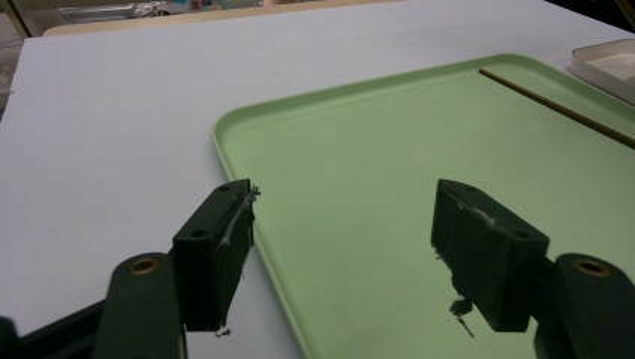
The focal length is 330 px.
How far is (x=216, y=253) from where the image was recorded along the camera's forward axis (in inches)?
2.71

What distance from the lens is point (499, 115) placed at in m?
0.310

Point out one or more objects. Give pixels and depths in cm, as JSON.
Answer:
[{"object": "tray", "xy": [360, 150], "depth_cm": 26.2}]

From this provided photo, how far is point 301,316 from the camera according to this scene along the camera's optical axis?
16.8cm

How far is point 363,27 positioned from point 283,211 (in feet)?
1.134

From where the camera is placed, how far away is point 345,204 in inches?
8.77

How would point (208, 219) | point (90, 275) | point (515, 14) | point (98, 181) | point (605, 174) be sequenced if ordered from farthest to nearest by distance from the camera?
point (515, 14), point (605, 174), point (98, 181), point (90, 275), point (208, 219)

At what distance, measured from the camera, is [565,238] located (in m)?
0.212

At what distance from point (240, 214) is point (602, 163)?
1.040ft

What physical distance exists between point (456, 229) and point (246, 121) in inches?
8.75

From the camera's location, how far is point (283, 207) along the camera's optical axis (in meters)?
0.218

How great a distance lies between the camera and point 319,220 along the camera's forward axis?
0.696 feet

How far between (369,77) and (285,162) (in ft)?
0.545

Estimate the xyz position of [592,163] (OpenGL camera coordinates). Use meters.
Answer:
(0.228, 0.013, -0.268)

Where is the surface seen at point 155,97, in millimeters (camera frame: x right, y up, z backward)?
(-153, 77, -305)

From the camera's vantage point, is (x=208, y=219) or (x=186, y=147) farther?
(x=186, y=147)

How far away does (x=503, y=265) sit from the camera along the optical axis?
2.73 inches

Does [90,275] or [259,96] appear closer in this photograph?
[90,275]
